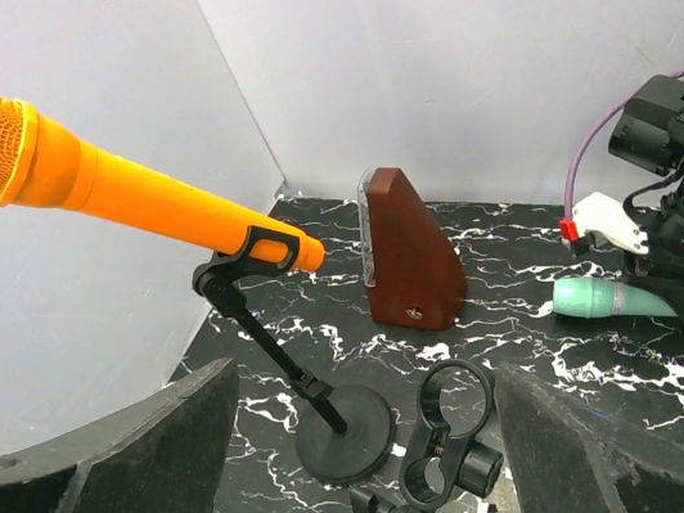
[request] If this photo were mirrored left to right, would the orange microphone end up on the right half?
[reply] yes
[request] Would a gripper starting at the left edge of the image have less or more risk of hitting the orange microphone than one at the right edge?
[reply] more
